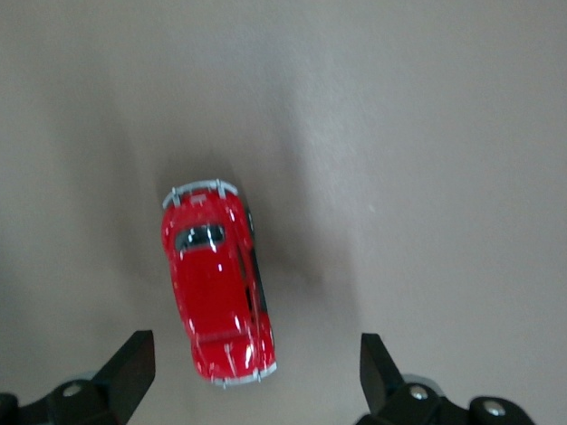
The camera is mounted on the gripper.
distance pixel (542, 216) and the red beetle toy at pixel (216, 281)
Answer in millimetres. 197 millimetres.
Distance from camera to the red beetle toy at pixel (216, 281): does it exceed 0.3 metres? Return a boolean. False
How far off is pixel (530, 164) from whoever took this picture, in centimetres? 20.6 centimetres.
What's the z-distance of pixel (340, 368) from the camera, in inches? 8.7 inches.
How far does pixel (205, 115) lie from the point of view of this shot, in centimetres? 19.2 centimetres.
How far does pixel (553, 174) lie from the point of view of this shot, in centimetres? 20.8 centimetres.
